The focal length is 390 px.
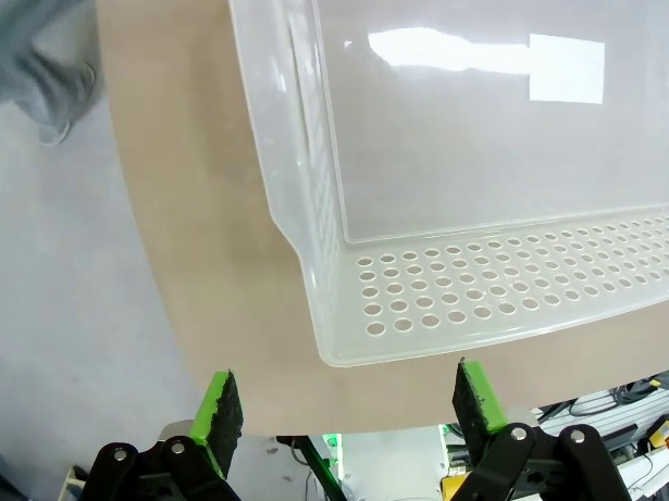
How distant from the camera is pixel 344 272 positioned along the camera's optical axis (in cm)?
19.9

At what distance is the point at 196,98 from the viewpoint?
0.563ft

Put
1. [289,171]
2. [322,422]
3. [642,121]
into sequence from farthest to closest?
[322,422]
[642,121]
[289,171]

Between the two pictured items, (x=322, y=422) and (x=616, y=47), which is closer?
(x=616, y=47)

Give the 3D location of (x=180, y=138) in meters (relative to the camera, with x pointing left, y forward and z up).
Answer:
(0.077, 0.181, 0.056)

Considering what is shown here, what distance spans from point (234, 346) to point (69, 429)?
2.337 m

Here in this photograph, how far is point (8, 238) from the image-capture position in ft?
3.649

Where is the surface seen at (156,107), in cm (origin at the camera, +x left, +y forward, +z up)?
(8.8, 17.2, 7.1)

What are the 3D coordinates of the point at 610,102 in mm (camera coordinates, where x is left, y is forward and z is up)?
(-157, 174, 85)

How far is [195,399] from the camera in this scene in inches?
62.12

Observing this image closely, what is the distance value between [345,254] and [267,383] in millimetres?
127

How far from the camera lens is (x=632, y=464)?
69.8 centimetres

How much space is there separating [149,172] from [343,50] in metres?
0.115

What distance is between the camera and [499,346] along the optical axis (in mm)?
266

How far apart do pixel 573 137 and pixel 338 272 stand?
0.498ft

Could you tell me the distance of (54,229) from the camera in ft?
3.645

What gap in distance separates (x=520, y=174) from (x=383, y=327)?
0.114 m

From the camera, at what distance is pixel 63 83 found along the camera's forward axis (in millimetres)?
878

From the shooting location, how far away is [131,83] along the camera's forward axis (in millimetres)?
164

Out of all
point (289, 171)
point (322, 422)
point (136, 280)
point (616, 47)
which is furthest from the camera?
point (136, 280)

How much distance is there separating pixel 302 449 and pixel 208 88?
0.484m

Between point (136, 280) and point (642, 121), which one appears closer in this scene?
point (642, 121)

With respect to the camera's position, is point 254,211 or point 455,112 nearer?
point 455,112
